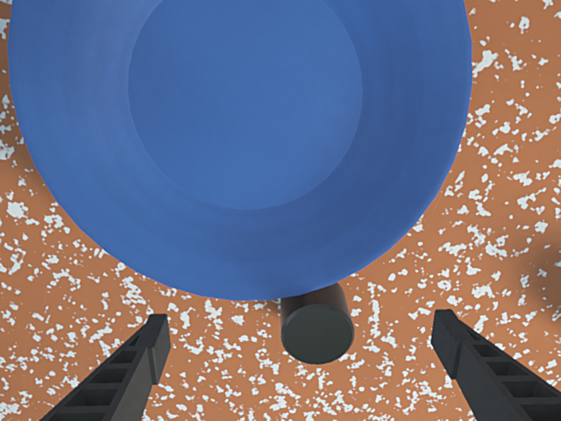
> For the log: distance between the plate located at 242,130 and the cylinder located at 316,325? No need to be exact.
The real-world distance between the plate located at 242,130 and the cylinder located at 316,325 is approximately 10 cm.
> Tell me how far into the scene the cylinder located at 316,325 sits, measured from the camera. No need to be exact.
The z-distance from the camera to the cylinder located at 316,325 is 20 cm.
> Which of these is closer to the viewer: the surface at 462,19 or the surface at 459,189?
Comparing the surface at 462,19 and the surface at 459,189, the smaller distance from the camera belongs to the surface at 462,19.
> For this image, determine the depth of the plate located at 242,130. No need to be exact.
Seen from the camera, the plate located at 242,130 lies at a depth of 19 cm.
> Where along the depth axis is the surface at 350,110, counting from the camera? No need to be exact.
Relative to the camera, the surface at 350,110 sits at a depth of 19 cm.
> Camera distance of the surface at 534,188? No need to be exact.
The distance from the camera to the surface at 534,188 is 21 cm.
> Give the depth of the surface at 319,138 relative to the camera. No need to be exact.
The image puts the surface at 319,138 at a depth of 20 cm.
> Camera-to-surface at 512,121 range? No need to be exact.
In this image, the depth of the surface at 512,121 is roughly 20 cm.
